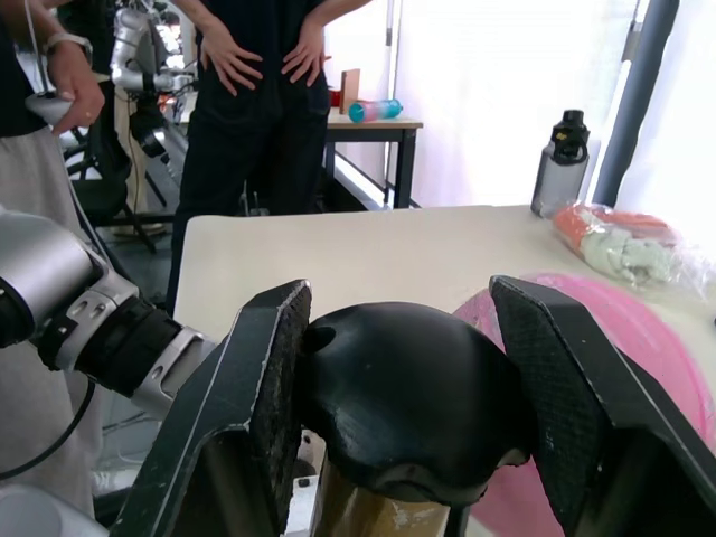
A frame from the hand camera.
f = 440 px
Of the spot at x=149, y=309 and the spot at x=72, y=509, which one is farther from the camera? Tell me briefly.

Farther: the spot at x=72, y=509

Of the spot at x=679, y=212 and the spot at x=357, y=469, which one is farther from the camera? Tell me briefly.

Farther: the spot at x=679, y=212

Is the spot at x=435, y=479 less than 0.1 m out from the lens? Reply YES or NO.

YES

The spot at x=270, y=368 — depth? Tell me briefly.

Roughly 0.066 m from the viewpoint.

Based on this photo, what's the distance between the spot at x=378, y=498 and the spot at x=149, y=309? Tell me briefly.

Around 0.272 m.

